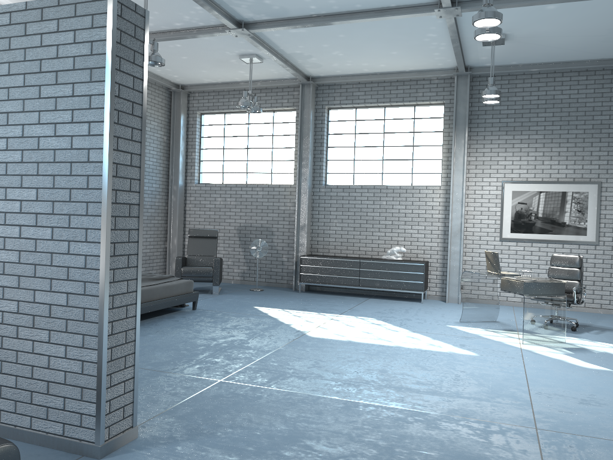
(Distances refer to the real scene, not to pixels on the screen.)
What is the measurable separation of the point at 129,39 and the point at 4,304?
5.51 feet

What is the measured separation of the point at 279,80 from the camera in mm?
10149

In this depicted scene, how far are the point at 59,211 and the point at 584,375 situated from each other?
15.0 feet

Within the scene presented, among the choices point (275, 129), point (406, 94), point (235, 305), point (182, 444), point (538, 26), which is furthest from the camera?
point (275, 129)

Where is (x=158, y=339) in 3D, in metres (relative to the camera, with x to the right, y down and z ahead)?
(-1.56, 1.16, 5.62)

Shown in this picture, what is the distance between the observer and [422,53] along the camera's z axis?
27.3ft

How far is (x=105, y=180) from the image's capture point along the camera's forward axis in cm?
282

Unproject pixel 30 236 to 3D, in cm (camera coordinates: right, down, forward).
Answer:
(-156, 4, 301)

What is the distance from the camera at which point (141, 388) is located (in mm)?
4029

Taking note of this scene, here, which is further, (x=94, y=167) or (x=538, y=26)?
(x=538, y=26)

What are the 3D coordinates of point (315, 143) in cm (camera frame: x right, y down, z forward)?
(18, -165, 1013)

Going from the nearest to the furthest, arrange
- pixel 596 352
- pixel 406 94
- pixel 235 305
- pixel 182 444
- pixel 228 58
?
1. pixel 182 444
2. pixel 596 352
3. pixel 235 305
4. pixel 228 58
5. pixel 406 94

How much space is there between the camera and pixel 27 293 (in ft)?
9.89

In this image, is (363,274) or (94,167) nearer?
(94,167)

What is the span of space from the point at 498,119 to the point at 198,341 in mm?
6347

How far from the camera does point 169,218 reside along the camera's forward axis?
10896 mm

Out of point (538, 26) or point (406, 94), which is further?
point (406, 94)

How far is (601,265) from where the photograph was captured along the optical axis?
8498 mm

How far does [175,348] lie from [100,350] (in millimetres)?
2502

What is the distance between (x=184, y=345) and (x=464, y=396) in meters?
2.80

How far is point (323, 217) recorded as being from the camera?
10.1 metres

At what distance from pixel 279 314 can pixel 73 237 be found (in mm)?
4702

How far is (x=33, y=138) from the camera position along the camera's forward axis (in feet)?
9.83
